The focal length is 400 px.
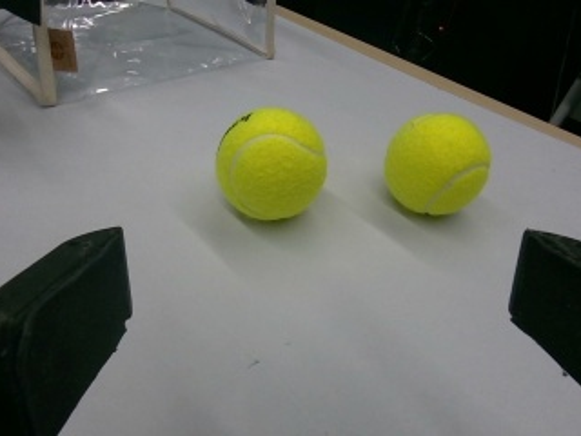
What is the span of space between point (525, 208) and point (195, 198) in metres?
0.246

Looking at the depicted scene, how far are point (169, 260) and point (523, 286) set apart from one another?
0.176 metres

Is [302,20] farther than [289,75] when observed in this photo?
Yes

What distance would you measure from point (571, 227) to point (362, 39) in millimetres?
1532

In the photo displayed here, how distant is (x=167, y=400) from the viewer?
0.535 ft

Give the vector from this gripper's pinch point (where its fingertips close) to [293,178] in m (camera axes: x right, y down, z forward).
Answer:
(-0.006, -0.027, 0.098)

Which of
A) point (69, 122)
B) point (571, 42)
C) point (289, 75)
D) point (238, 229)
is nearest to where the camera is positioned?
point (238, 229)

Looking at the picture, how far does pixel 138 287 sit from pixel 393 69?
1.349 feet

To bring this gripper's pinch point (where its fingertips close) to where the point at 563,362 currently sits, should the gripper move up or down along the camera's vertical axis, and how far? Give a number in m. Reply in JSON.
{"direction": "down", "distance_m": 0.023}

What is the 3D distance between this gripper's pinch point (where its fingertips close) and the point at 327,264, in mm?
122

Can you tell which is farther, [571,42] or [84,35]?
[571,42]

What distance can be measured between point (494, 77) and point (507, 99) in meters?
0.411

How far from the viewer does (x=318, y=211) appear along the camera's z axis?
266mm

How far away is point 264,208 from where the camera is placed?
0.724ft

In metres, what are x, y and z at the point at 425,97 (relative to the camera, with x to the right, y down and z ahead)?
(0.149, -0.133, 0.436)

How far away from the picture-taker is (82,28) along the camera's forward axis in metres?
0.449

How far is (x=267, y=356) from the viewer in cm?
18.4

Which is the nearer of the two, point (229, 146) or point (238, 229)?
point (229, 146)

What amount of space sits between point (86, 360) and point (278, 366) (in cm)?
12.3

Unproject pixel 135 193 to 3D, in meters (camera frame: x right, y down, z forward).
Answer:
(-0.101, -0.016, 0.255)

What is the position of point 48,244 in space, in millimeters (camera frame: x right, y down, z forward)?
(-133, 15, 214)

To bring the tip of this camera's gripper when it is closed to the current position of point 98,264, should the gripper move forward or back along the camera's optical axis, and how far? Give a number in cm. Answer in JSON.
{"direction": "back", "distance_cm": 4.0}

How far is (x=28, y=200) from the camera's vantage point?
23.6cm

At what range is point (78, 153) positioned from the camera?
0.278 metres

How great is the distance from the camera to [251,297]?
0.208m

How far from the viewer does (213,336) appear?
0.188 meters

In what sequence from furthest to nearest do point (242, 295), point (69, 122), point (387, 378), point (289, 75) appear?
point (289, 75), point (69, 122), point (242, 295), point (387, 378)
